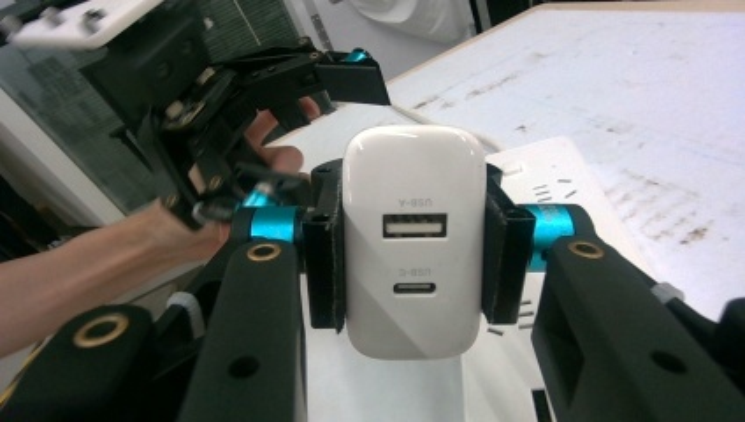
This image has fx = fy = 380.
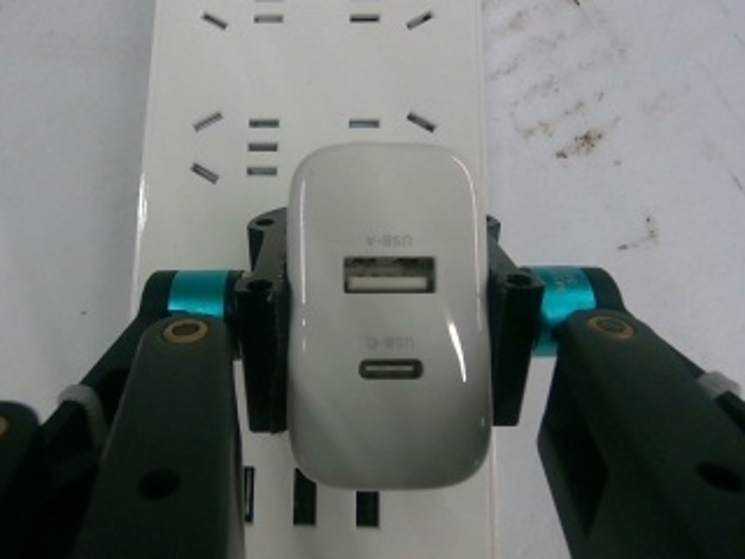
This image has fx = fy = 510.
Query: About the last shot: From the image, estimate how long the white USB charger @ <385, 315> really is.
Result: Approximately 0.059 m.
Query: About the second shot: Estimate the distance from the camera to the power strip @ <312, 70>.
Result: Approximately 0.129 m.
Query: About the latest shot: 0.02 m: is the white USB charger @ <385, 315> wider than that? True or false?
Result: True.
